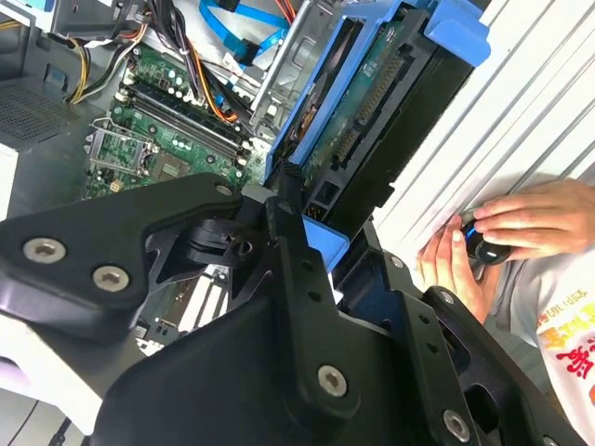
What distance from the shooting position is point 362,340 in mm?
85

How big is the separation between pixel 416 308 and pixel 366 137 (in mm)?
53

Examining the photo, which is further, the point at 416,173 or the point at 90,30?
the point at 416,173

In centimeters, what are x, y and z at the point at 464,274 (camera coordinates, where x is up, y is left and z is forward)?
(-6.6, -21.0, 45.7)

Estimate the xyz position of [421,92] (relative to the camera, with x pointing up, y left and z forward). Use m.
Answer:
(0.037, -0.036, 0.106)

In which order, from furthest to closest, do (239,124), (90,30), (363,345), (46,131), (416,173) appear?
(416,173)
(239,124)
(46,131)
(90,30)
(363,345)

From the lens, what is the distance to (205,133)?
0.43 metres

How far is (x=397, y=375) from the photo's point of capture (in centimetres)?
8.0

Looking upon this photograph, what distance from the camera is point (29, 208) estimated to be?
1.220 feet

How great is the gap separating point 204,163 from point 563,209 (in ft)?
1.38

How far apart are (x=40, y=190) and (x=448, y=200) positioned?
0.47m

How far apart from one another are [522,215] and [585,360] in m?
0.35

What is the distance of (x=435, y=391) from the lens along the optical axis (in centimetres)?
7.2

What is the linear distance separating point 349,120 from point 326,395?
0.09m

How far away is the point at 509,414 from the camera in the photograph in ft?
0.28

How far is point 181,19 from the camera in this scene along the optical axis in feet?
1.08

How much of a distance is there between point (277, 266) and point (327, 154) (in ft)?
0.18

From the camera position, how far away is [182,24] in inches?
13.03

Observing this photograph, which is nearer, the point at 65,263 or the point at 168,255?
the point at 65,263

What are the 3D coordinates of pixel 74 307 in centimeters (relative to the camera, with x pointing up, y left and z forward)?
(-1.4, 3.6, 6.0)

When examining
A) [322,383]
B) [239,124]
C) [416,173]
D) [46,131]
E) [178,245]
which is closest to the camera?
[322,383]

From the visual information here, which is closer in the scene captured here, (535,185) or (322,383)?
(322,383)

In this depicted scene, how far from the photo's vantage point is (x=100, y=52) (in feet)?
1.32
